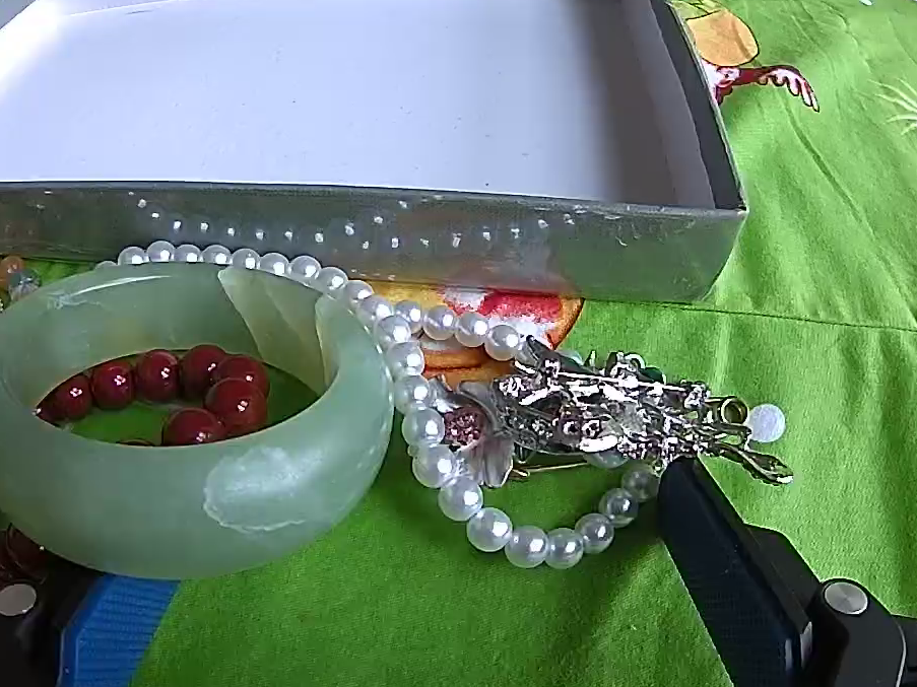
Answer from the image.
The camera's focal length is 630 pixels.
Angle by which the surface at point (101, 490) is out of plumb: 69 deg
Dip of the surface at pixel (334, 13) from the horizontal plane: 1 deg
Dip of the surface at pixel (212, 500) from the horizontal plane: 39 deg
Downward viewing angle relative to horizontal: 57 deg
